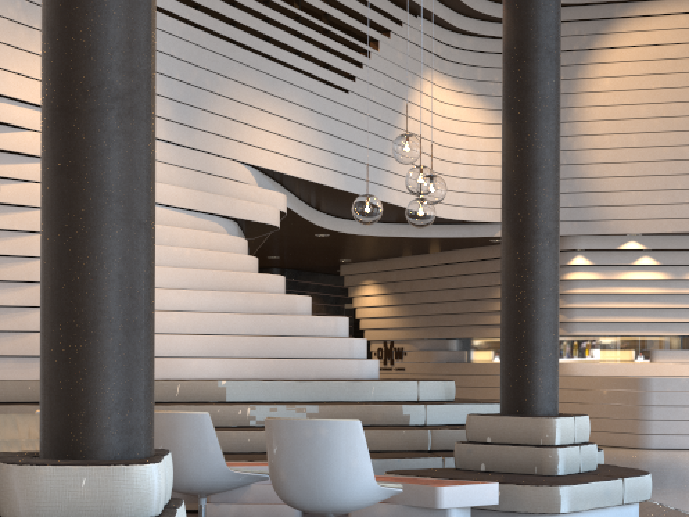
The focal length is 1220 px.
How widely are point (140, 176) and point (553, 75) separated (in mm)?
4532

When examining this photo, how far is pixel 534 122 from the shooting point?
25.9 feet

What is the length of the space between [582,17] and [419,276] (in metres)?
4.70

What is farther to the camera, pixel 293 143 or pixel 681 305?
pixel 681 305

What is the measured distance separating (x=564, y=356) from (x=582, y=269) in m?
1.46

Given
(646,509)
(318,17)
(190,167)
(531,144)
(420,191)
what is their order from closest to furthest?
(420,191) → (531,144) → (646,509) → (190,167) → (318,17)

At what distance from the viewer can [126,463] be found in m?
3.70

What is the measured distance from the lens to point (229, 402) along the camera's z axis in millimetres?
9345

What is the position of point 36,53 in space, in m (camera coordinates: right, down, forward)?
(-2.21, -1.46, 8.87)

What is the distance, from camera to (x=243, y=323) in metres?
9.73

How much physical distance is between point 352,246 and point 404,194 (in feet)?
9.51

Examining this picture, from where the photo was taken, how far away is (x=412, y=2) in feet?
47.5

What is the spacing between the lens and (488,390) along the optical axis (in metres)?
17.6

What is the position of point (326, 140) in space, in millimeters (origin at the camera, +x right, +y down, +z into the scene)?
(-189, -1201, 12754)

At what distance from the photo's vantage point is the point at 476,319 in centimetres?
1767

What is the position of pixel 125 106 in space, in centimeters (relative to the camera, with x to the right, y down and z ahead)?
(-70, -48, 396)

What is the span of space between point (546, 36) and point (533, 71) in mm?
239

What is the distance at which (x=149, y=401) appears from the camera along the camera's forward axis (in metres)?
3.97

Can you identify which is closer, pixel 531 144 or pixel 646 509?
pixel 531 144

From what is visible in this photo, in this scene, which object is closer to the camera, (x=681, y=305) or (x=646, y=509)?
(x=646, y=509)

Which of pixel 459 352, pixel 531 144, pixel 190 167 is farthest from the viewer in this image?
pixel 459 352

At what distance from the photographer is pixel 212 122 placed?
1087cm

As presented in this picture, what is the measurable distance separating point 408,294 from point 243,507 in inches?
446
